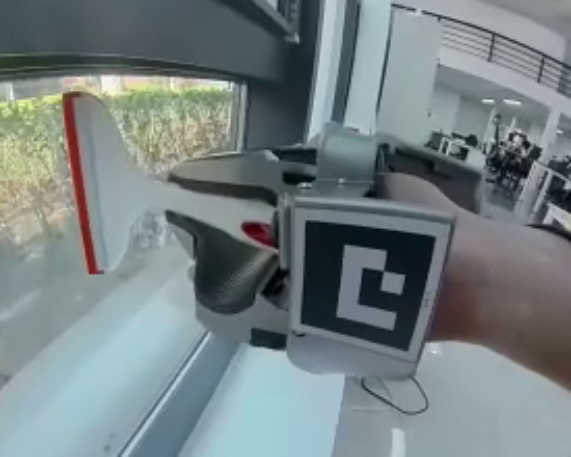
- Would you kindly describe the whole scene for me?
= In a bright indoor space, a gripper holds a pale tool with a red edge beside a large window, with a person's arm behind it. Green hedges can be seen through the glass. In the background on the right is an office-like area with desks, chairs and an upper level with a dark railing.
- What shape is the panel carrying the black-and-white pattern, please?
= Roughly square
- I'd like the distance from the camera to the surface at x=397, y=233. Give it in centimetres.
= 10.6
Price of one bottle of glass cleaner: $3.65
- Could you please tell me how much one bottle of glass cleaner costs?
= One bottle of glass cleaner costs $3.65.
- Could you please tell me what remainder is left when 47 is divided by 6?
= Five
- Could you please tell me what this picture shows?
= A gripper device with a black-and-white marker on it holds a white squeegee-like tool with a red edge near a window.
